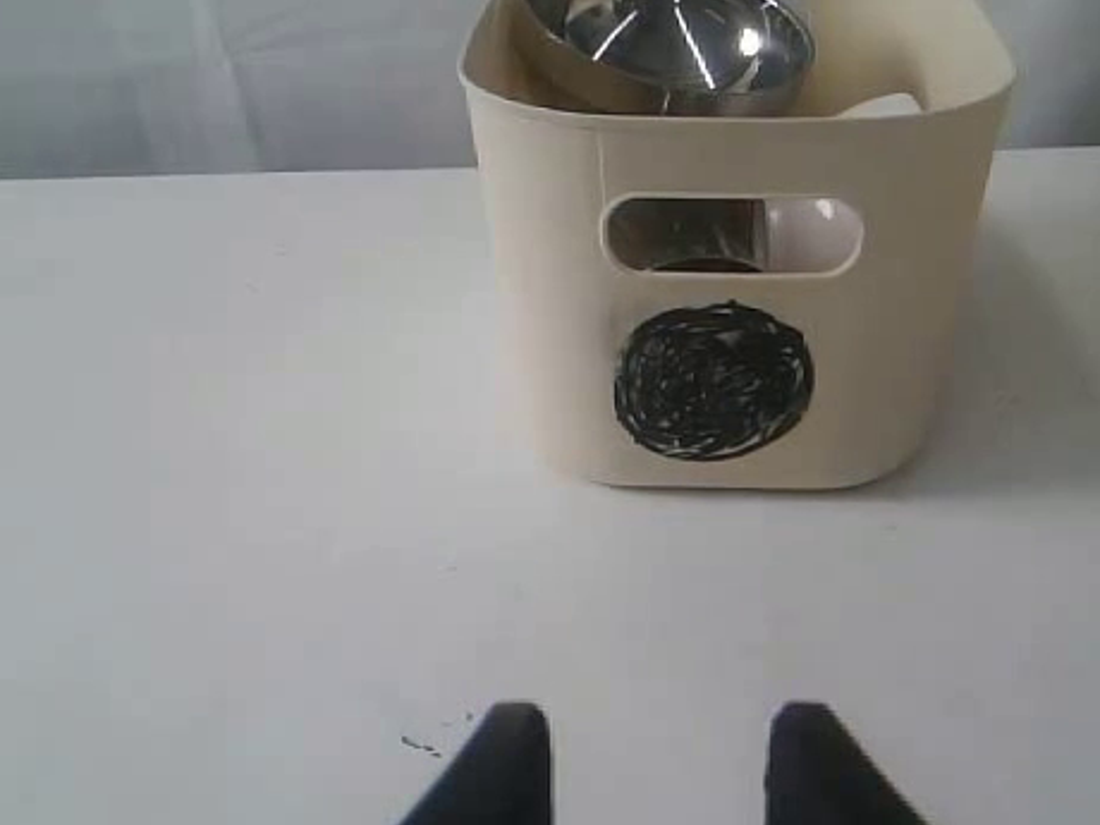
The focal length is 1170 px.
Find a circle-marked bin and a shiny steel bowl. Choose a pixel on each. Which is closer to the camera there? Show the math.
Circle-marked bin: pixel (783, 381), depth ≈ 37.8 cm
Shiny steel bowl: pixel (634, 34), depth ≈ 47.9 cm
Compare the depths: 37.8 < 47.9
Answer: circle-marked bin
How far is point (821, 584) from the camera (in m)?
0.385
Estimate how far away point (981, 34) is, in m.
0.394
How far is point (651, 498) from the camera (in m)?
0.425
